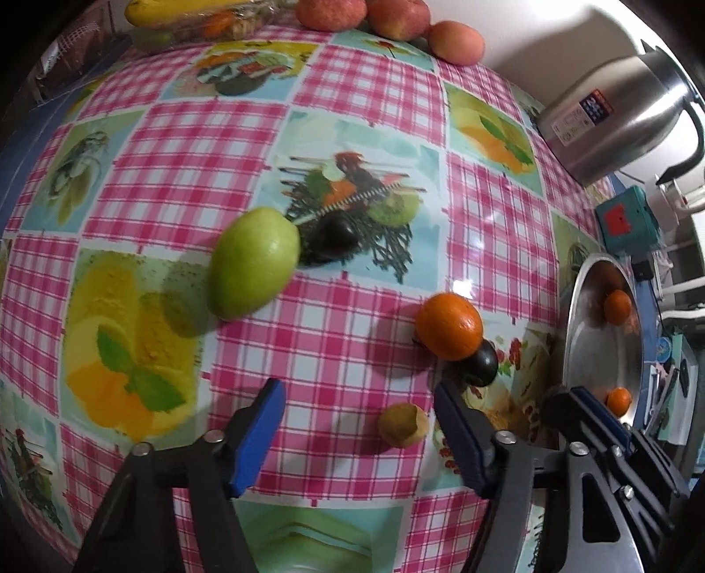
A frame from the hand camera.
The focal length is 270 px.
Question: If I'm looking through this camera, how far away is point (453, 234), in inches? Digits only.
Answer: 6.6

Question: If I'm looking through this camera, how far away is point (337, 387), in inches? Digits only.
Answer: 5.4

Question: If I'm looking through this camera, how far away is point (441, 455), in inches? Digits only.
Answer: 5.7

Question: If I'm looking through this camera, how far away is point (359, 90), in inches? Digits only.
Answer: 6.6

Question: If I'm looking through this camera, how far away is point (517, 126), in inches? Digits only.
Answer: 8.7

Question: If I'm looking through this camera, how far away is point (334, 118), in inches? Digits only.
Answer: 6.2

